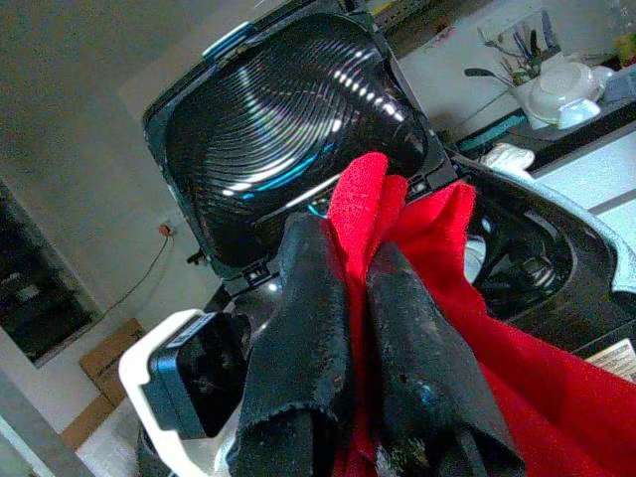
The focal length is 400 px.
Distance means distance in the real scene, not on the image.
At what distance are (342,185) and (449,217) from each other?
0.040m

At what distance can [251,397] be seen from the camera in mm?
61

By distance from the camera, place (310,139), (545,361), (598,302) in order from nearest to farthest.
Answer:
1. (545,361)
2. (598,302)
3. (310,139)

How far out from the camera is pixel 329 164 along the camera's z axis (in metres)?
0.751

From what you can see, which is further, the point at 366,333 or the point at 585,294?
the point at 585,294

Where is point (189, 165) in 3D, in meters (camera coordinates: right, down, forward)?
(-0.257, -0.139, 0.801)

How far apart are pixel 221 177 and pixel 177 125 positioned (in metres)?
0.136

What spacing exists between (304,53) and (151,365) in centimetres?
68.4

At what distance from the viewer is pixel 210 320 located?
0.171 meters

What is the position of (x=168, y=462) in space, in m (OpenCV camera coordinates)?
(-0.059, 0.090, 0.158)

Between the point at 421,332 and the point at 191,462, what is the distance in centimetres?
13.7

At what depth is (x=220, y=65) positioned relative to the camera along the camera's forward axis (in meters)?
0.742

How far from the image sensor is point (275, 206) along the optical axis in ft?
2.574

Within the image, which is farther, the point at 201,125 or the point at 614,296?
the point at 201,125

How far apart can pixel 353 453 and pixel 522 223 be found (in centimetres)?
53.0

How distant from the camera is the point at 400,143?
2.391 feet

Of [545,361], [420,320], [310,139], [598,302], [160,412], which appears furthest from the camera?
[310,139]

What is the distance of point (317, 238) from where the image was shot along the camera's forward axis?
8.0 centimetres

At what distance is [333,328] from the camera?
2.49 inches

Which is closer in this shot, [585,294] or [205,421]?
[205,421]

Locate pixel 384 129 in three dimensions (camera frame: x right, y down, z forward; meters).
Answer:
(0.120, -0.190, 0.723)

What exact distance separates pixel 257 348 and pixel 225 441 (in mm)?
127

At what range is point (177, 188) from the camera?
2.695 ft
